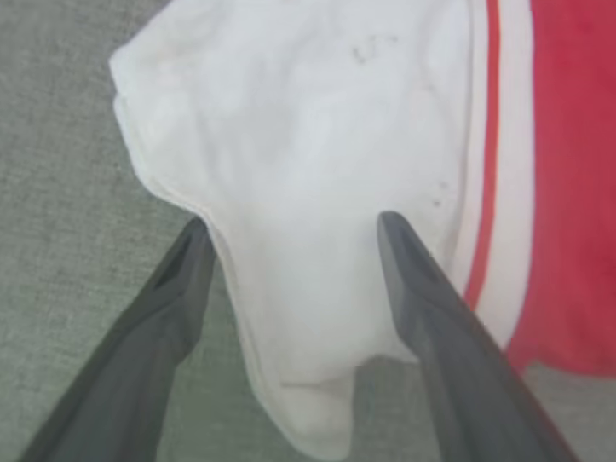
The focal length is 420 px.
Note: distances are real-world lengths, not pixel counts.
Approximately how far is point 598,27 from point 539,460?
14.4cm

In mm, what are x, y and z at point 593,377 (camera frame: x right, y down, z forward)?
(91, 47, 132)

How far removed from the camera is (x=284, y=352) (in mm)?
114

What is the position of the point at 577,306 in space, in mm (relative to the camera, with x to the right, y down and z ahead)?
(79, 22, 122)

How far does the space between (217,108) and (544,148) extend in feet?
0.321

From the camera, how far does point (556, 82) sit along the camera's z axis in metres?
0.128

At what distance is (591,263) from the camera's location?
121mm

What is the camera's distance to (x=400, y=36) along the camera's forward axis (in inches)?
4.86

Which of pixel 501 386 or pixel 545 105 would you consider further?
pixel 545 105

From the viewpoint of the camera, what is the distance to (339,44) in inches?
4.77

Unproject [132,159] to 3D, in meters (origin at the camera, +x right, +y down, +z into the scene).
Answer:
(-0.049, -0.020, 0.116)

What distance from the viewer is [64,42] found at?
0.126 meters

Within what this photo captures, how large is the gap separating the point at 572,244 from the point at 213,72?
0.383 feet

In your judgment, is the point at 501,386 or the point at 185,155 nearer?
the point at 501,386

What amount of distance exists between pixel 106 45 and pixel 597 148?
0.521 feet

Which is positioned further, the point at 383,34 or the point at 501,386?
the point at 383,34

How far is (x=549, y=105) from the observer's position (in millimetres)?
126

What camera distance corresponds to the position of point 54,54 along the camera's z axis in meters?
0.125

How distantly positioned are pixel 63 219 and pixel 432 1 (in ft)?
0.434

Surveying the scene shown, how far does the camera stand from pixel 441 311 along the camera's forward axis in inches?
2.99

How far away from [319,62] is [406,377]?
9.7 centimetres
